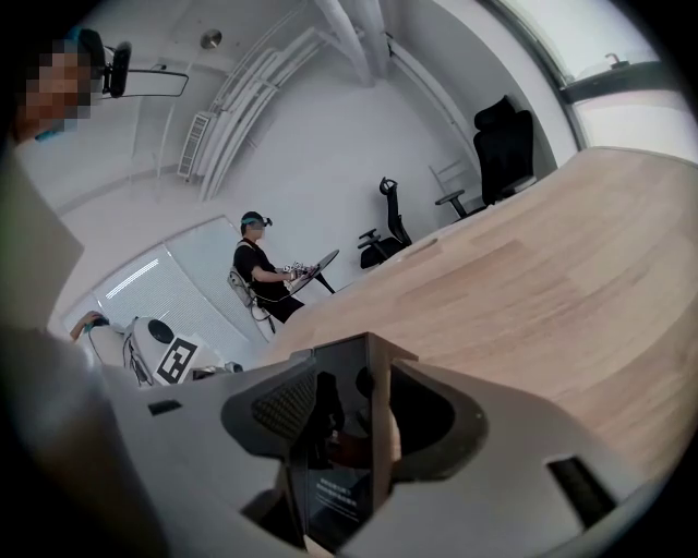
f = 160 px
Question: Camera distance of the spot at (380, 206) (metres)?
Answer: ~1.863 metres

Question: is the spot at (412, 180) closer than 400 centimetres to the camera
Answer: yep

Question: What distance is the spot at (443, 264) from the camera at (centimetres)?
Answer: ~29.9 centimetres

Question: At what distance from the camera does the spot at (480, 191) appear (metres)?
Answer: ~1.206 metres

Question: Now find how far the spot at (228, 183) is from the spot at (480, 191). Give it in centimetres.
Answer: ~343.4 centimetres

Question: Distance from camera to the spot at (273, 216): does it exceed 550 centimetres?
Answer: nope

